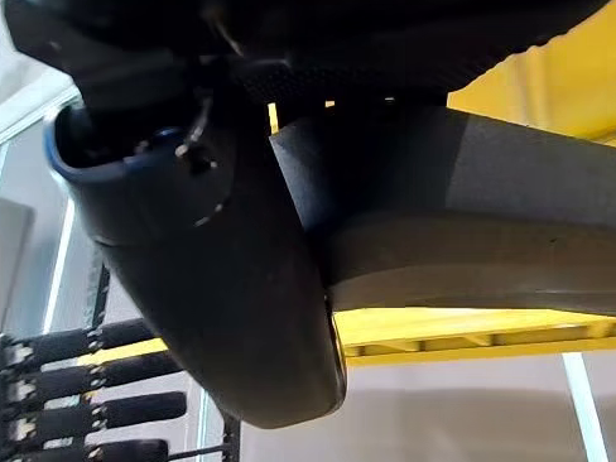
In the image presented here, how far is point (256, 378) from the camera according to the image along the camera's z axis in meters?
0.084

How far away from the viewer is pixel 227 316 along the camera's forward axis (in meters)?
0.072

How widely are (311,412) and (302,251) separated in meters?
0.052

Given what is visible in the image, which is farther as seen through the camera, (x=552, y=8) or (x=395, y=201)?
(x=395, y=201)

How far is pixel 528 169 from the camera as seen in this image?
8.7cm

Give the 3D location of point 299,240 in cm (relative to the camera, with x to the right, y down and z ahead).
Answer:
(-0.2, 0.2, 7.5)

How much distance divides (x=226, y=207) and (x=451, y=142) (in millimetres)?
55

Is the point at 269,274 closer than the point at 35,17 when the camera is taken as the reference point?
No

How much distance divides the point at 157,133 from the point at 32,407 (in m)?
0.257

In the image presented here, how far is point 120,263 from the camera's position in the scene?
6.3 cm

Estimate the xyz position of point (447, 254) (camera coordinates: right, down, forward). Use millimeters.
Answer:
(33, 5, 87)

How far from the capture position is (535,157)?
0.088m

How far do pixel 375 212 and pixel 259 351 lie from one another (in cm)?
3.8

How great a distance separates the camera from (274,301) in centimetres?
7.4

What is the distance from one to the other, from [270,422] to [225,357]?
34 mm

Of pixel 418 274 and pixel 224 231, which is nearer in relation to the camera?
pixel 224 231

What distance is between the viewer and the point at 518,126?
92 mm

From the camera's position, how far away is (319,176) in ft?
0.280

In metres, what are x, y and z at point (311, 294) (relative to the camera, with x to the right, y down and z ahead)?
(0.001, 0.013, 0.079)

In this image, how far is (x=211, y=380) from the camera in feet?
0.269
